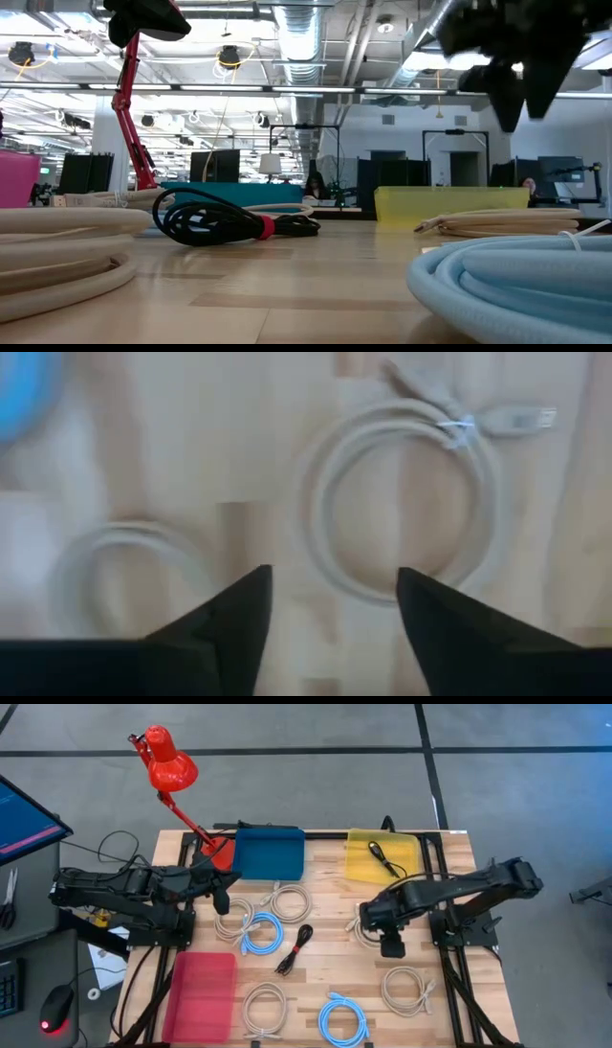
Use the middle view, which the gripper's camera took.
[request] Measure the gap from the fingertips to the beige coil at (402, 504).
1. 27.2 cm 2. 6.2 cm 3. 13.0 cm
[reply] 3
